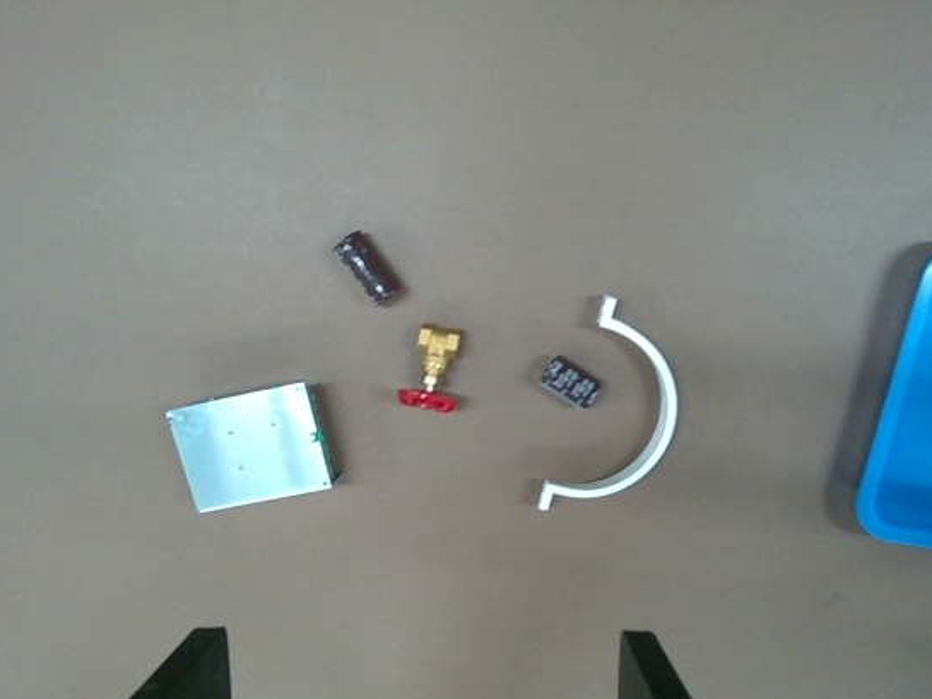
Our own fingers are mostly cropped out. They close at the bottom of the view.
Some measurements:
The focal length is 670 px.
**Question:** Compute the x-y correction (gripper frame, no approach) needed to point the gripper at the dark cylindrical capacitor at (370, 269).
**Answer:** 71 millimeters left; 153 millimeters up

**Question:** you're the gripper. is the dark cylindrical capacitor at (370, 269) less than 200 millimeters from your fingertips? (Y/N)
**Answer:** N

